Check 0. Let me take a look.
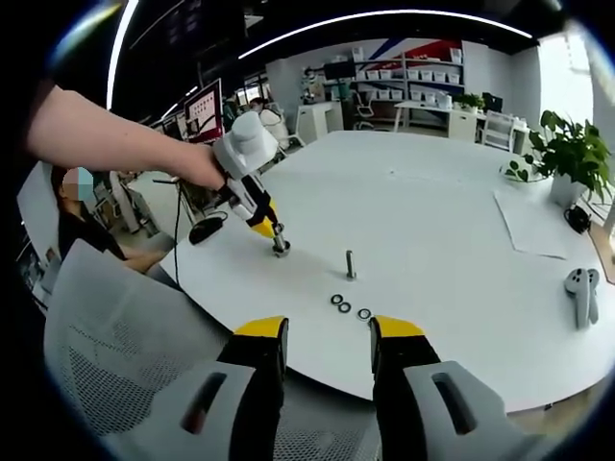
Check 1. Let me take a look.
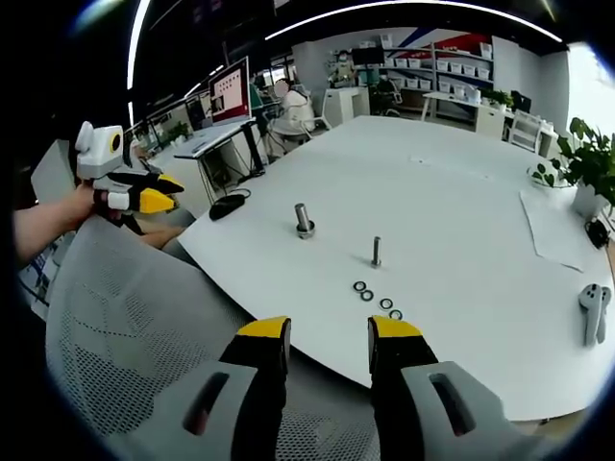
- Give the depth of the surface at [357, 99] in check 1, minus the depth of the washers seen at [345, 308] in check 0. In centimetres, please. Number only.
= 311.2
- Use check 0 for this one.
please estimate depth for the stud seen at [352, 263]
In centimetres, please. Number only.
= 30.5
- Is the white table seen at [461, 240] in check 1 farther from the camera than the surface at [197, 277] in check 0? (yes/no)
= No
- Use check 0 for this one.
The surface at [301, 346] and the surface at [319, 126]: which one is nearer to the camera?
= surface at [301, 346]
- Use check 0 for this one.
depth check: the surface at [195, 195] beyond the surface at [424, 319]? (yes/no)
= Yes
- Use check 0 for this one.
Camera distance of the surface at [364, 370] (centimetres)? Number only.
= 20.6
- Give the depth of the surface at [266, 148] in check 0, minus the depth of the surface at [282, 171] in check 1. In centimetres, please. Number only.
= -39.9
